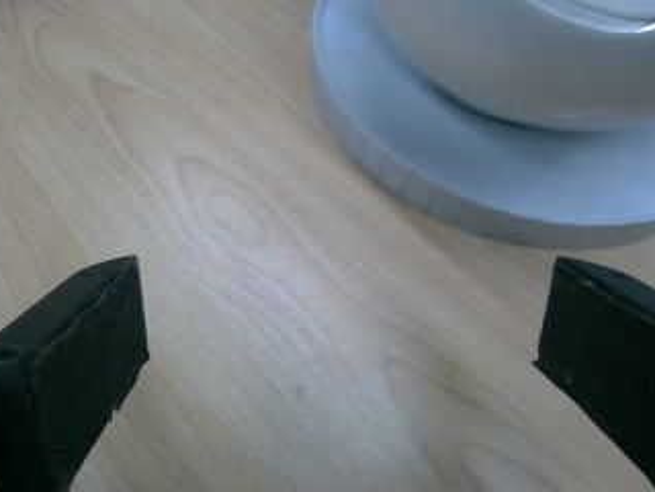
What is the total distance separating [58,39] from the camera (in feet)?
0.587

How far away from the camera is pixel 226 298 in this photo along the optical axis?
0.435ft

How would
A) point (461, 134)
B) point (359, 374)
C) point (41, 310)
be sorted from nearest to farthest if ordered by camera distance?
point (41, 310), point (359, 374), point (461, 134)

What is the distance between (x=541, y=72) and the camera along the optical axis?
11.4 cm

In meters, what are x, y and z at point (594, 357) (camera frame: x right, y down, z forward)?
(0.044, 0.019, 0.076)

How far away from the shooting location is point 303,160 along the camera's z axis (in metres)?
0.159

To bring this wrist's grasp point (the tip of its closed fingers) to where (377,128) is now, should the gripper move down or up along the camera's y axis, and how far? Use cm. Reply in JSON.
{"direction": "up", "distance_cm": 4.6}

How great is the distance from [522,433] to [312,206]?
3.56 inches

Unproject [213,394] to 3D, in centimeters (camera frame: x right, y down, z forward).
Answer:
(-3.1, 4.0, 11.9)

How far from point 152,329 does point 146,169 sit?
59 millimetres

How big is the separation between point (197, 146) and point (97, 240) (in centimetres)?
4.8

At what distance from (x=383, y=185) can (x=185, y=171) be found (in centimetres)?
6.9

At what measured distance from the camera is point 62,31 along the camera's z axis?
0.596 ft

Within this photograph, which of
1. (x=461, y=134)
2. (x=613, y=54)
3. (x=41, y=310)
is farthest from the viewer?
(x=461, y=134)

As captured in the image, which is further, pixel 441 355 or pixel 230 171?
pixel 230 171

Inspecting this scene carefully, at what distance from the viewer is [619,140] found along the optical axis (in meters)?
0.157

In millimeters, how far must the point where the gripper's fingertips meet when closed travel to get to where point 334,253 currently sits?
30

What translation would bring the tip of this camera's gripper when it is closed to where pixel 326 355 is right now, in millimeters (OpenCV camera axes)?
(-3, 25, 14)

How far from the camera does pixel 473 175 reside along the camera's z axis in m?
0.144

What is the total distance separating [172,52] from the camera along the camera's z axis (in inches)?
7.09

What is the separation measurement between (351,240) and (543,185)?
0.064 meters

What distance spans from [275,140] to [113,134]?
5.9cm

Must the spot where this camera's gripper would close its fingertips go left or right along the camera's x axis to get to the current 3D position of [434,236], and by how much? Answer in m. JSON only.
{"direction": "right", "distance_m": 0.032}

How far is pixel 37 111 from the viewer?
0.161 meters

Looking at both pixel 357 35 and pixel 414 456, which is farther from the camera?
pixel 357 35

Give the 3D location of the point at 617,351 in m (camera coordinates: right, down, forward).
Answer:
(0.045, 0.016, 0.071)
